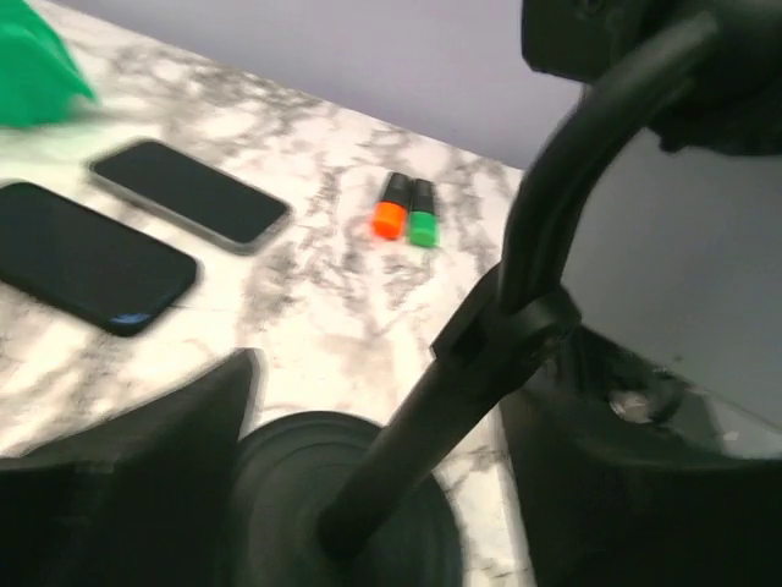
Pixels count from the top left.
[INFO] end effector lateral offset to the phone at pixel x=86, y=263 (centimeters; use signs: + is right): -19
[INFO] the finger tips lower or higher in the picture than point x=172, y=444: higher
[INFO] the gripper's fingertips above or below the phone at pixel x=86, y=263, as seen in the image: below
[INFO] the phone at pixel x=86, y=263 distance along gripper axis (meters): 0.13
